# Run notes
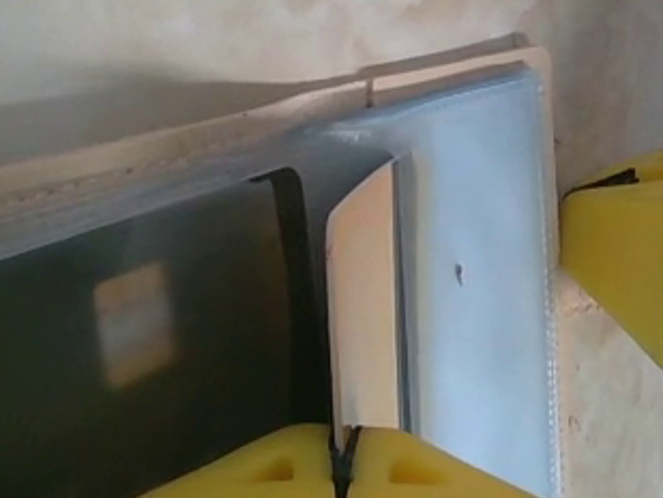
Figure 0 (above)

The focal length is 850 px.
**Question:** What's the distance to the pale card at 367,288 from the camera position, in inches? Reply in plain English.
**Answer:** Depth: 4.7 inches.

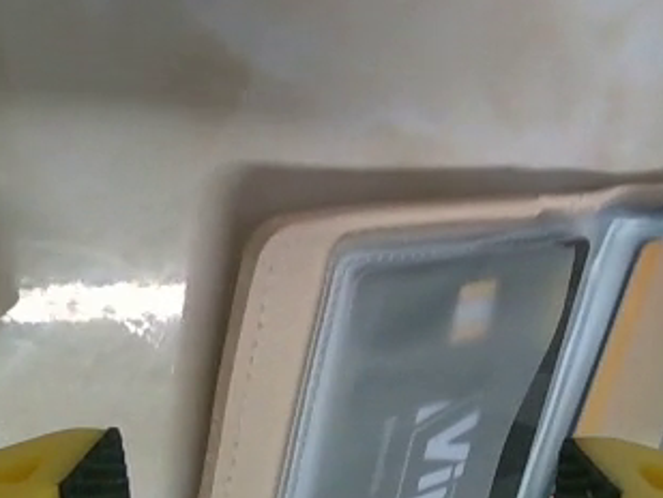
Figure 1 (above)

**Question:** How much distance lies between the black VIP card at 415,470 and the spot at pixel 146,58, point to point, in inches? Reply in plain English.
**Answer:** Around 3.5 inches.

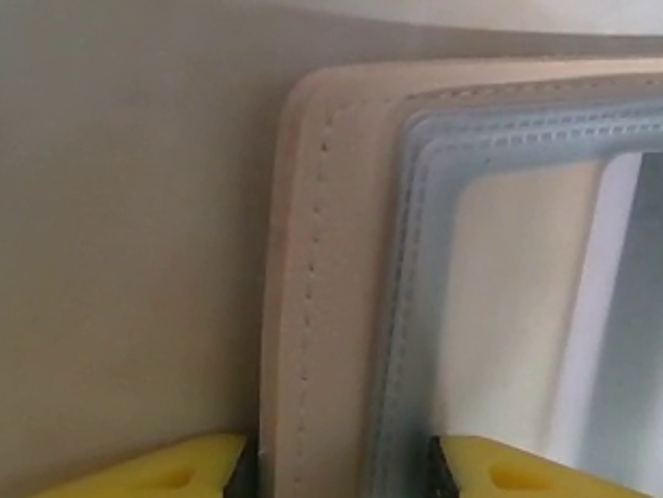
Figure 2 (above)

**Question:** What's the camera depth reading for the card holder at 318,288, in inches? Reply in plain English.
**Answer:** 3.4 inches.

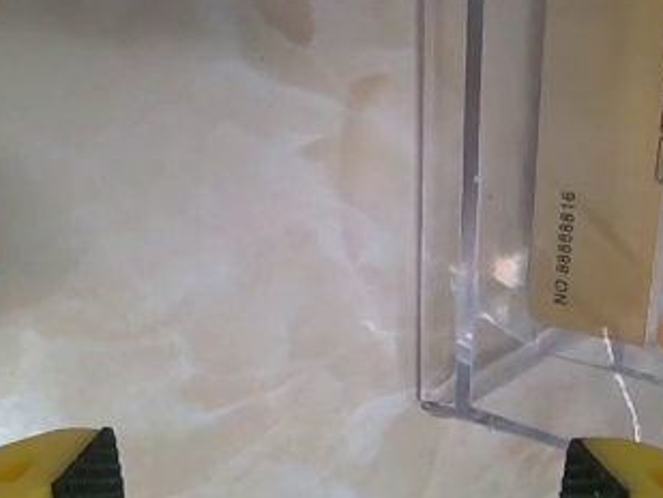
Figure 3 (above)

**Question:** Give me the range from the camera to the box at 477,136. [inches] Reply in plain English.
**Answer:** It's 6.3 inches away.

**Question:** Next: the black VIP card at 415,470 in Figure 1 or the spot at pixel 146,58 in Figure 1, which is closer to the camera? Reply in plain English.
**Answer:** It looks like the spot at pixel 146,58 in Figure 1 is nearer.

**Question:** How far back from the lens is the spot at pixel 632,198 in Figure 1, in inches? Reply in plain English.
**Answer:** The spot at pixel 632,198 in Figure 1 sits about 6.7 inches away.

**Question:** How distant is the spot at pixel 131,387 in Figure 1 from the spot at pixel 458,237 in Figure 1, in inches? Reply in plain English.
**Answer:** ~2.2 inches

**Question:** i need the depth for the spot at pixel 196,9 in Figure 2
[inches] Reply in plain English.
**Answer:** 2.8 inches or so.

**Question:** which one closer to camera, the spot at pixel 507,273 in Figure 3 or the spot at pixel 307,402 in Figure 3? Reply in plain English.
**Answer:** Should be the spot at pixel 307,402 in Figure 3.

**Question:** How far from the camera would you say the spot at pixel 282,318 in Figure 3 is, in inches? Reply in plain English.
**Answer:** Its depth is about 5.7 inches.

